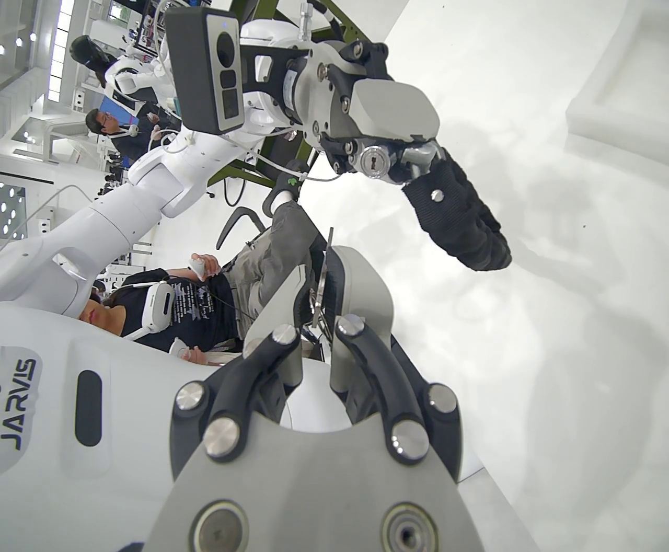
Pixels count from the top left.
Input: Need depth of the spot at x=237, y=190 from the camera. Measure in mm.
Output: 2517 millimetres
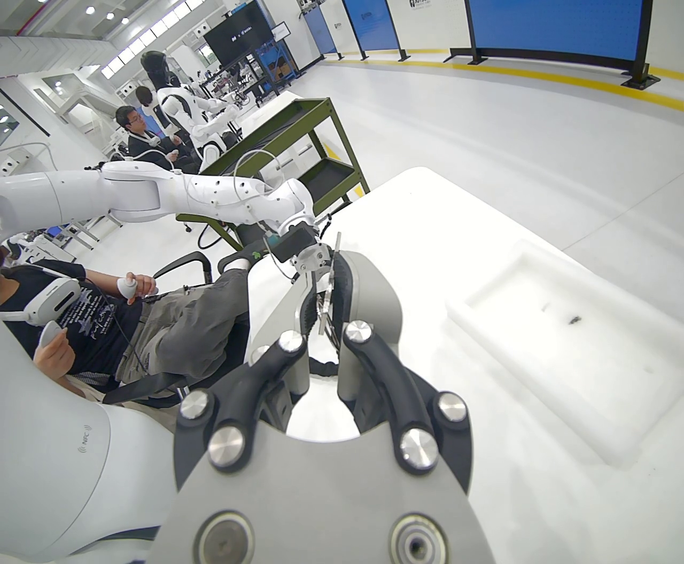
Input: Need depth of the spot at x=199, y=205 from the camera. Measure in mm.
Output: 500 millimetres
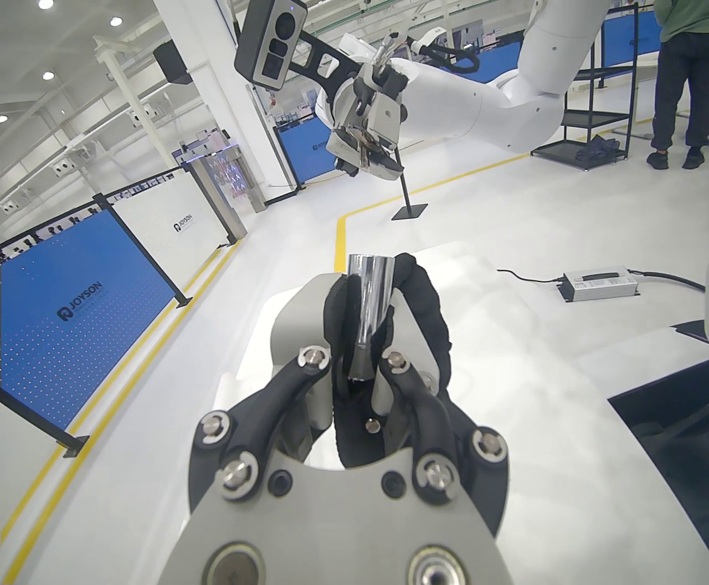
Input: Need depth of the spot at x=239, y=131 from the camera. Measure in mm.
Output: 4365 millimetres
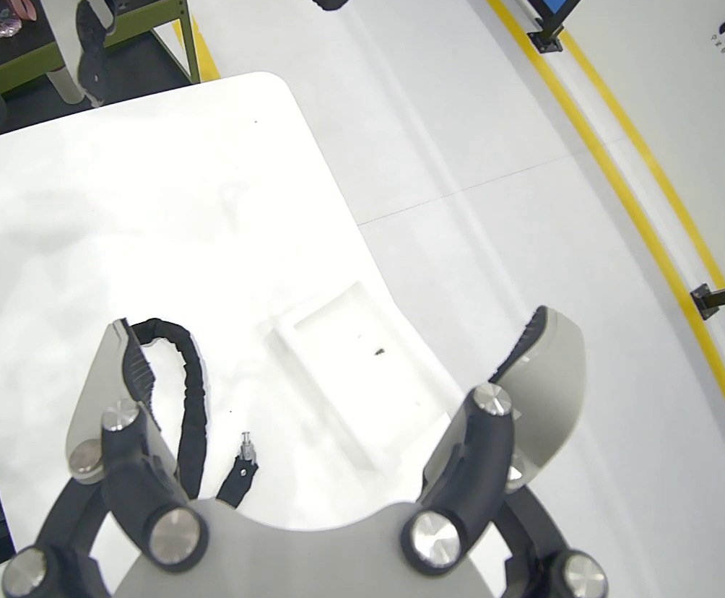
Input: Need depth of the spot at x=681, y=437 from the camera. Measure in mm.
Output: 1449 millimetres
